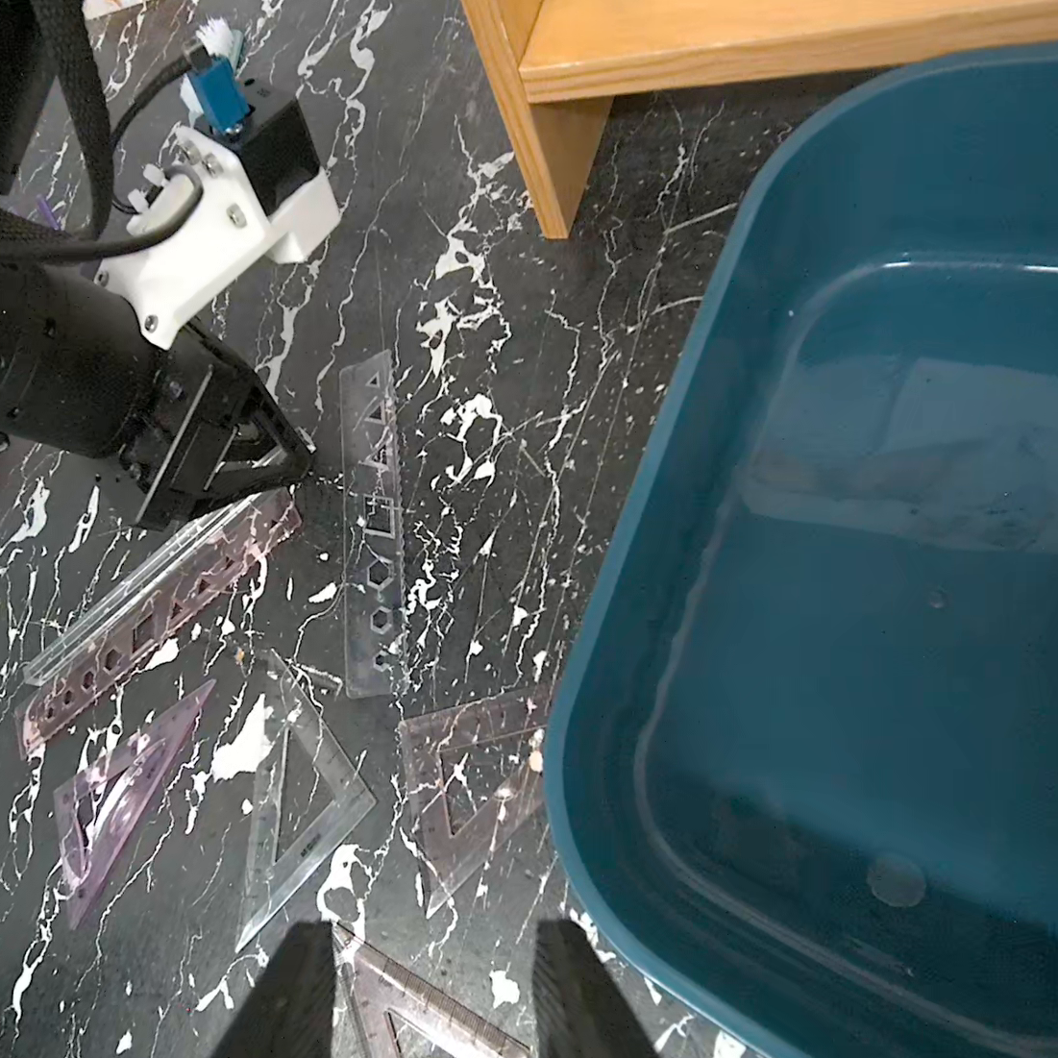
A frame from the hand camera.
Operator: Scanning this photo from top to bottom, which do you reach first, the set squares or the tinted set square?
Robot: the set squares
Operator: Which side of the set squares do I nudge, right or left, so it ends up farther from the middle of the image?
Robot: right
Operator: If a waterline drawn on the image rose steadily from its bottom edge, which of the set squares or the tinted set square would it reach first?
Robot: the tinted set square
